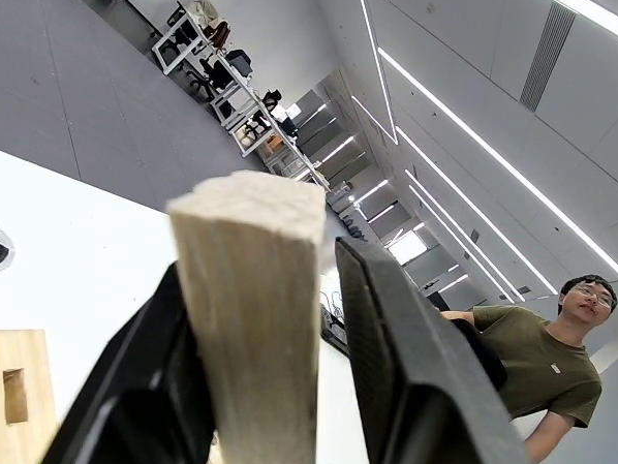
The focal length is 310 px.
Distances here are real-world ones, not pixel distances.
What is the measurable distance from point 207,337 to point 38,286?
31.0 cm

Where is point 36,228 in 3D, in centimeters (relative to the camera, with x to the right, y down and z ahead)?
(-27.1, -0.3, 31.1)

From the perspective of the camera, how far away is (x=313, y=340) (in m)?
0.064

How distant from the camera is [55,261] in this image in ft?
1.004

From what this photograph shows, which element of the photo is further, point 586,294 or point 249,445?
point 586,294

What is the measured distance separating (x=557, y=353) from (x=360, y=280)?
144.7 cm

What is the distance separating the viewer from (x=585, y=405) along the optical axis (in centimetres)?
105.5

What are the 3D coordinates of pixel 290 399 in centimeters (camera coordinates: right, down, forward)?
(-0.4, 3.7, 6.8)

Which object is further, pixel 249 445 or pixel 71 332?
pixel 71 332

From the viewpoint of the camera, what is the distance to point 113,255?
0.372 metres

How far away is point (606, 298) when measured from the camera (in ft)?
3.829

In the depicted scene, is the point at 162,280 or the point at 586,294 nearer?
the point at 162,280

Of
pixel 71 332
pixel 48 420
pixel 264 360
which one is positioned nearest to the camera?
pixel 264 360

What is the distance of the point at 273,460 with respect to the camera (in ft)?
0.243

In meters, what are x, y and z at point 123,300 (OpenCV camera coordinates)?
(-0.205, 0.076, 0.345)

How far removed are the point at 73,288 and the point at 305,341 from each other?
33.4cm

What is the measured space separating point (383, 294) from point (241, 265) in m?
0.030

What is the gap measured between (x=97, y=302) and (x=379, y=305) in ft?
1.138

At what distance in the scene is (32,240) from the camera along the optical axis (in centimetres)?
29.9

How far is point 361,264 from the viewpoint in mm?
74

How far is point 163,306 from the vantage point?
6.2cm

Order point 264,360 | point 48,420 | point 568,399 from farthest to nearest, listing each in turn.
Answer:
point 568,399 → point 48,420 → point 264,360

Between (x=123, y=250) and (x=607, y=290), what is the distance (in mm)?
1593
